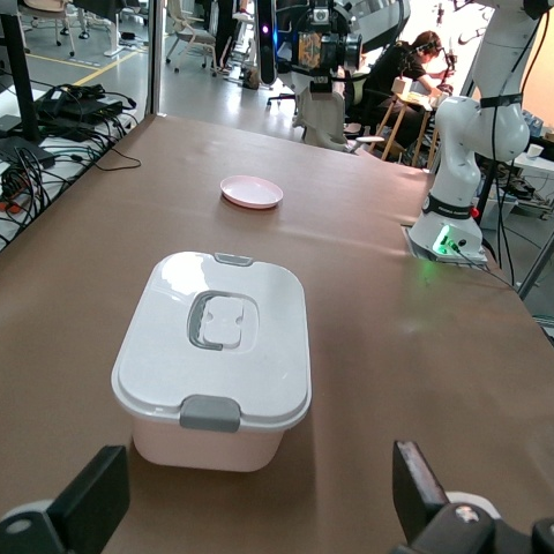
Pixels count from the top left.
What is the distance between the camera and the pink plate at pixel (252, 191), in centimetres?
Maybe 125.6 cm.
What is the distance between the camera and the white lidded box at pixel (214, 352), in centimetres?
Maybe 56.3 cm.
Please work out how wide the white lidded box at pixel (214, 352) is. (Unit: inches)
About 9.3 in across.
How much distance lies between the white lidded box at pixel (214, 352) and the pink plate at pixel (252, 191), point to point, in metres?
Around 0.774 m, point to point.
